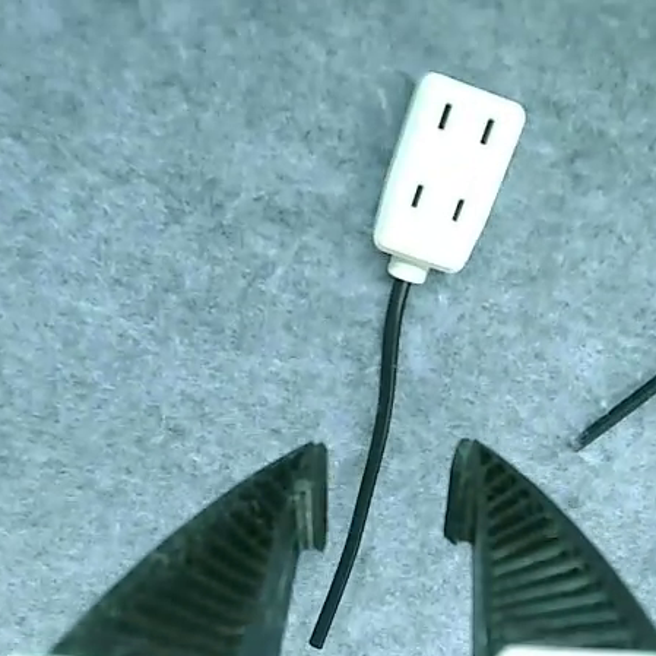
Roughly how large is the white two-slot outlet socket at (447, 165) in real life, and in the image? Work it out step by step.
Real span: about 5.7 cm
Opposite edges: (406, 279), (477, 87)
Span in the image = sqrt((477 - 406)^2 + (279 - 87)^2) = 205 px
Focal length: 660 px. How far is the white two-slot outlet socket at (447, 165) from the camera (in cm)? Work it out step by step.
Depth = focal length * real span / span in the image = 660 * 5.7 / 205 = 18.4 cm
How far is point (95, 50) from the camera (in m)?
0.187
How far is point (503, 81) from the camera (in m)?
0.190
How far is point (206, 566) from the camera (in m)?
0.095
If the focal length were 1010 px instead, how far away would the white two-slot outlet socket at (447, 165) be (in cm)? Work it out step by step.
Depth = focal length * real span / span in the image = 1010 * 5.7 / 205 = 28.1 cm
